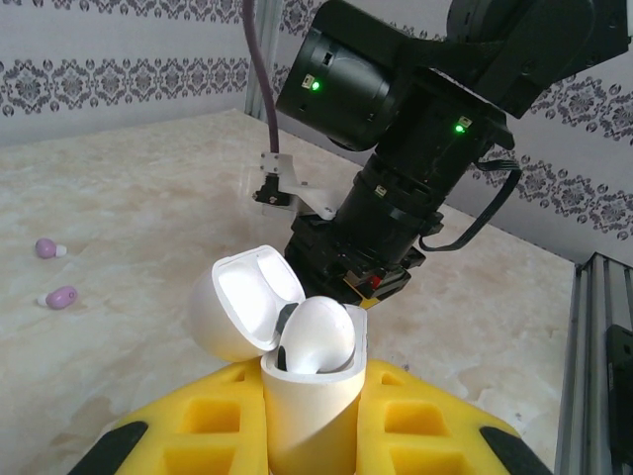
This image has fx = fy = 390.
### How far away from the viewer does the spot at (328, 295) sit in cm? Tell me briefly.
About 25.9 centimeters.

### How far away from the viewer does the spot at (462, 455) sit in cm? Tell me briefly.
About 5.6 centimeters.

### How far away from the viewer does the spot at (18, 30) sit in cm? Tell me briefly.
About 48.6 centimeters.

